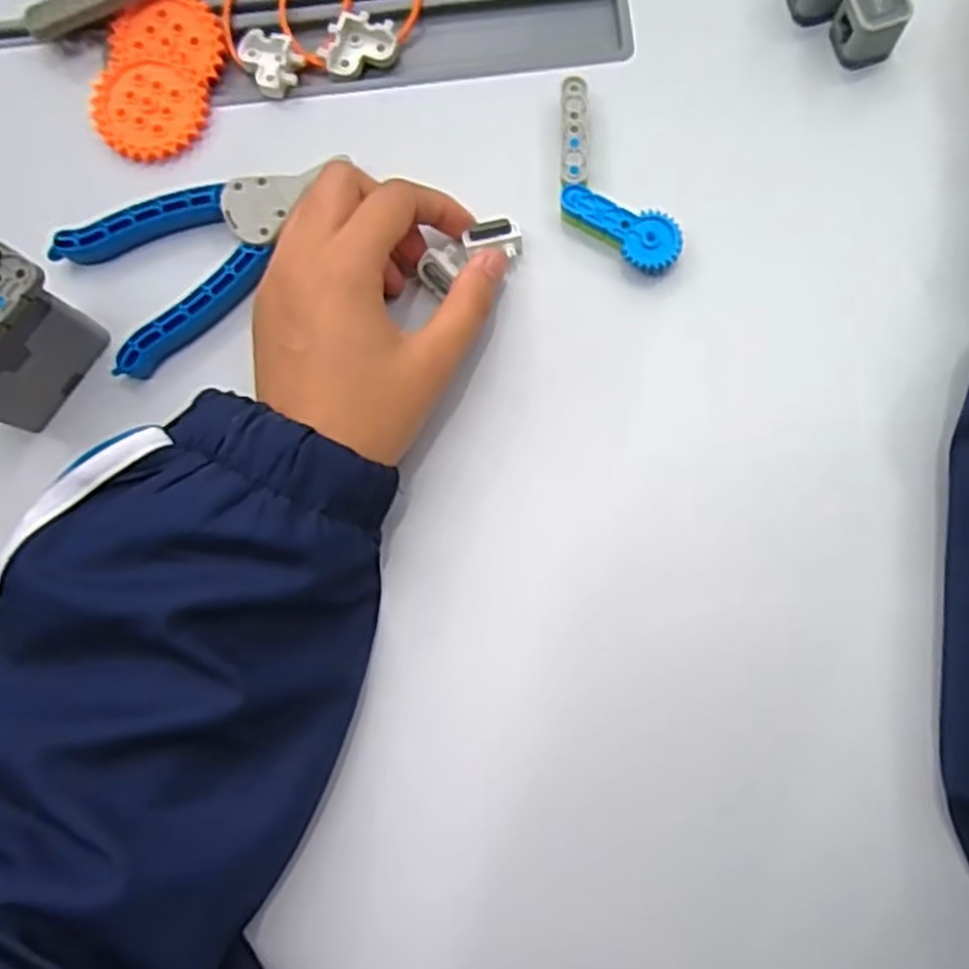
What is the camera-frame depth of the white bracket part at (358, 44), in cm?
35.1
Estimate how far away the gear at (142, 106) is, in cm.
34.4
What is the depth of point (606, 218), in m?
0.331
